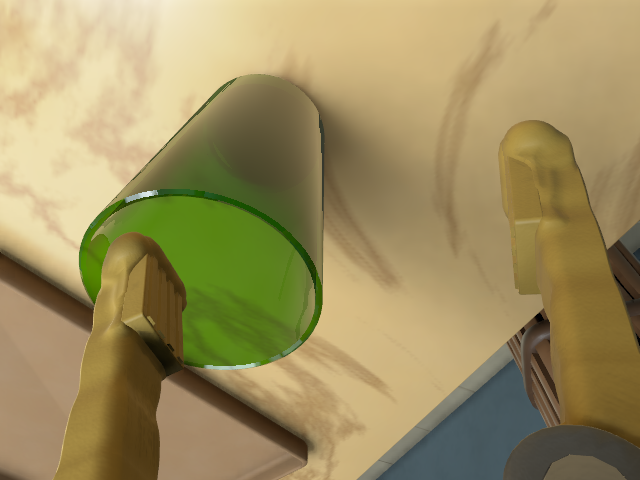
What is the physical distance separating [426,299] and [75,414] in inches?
8.75

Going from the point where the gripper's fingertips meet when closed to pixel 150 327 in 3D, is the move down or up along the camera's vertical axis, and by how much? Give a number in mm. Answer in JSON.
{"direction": "down", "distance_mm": 28}

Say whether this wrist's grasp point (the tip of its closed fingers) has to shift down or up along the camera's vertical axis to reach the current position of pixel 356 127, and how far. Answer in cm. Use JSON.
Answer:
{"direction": "up", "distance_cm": 4.8}

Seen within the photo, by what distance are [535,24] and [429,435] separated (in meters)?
2.031

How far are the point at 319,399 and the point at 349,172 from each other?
18.7 centimetres

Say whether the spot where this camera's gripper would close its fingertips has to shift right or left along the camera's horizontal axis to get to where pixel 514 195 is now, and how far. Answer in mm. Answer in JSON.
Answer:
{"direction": "right", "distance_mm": 41}

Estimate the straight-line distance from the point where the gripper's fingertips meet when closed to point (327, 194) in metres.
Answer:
0.101

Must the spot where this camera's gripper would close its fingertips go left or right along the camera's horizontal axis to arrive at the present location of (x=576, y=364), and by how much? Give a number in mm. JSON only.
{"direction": "right", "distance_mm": 35}

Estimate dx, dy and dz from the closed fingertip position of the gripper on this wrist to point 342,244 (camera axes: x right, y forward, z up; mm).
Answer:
(11, 118, -9)

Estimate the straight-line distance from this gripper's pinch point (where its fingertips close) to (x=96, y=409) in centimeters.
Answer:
7.7

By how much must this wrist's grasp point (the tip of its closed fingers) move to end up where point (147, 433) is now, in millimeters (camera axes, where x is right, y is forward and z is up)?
(-37, -43, -46)

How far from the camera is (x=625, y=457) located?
0.168 ft

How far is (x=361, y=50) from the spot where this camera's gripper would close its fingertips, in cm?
9.8

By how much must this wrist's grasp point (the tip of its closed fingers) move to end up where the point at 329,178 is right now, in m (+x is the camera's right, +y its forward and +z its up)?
(0.003, 0.094, 0.025)

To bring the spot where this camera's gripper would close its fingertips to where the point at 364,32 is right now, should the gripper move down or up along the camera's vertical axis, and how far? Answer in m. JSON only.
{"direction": "up", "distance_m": 0.082}

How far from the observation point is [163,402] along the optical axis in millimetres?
328

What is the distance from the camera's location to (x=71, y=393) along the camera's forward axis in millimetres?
321

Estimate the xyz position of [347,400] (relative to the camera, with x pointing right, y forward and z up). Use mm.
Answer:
(21, 335, -120)

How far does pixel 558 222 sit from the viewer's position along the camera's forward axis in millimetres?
88

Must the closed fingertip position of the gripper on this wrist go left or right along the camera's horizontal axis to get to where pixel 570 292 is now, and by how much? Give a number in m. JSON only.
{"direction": "right", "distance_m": 0.040}
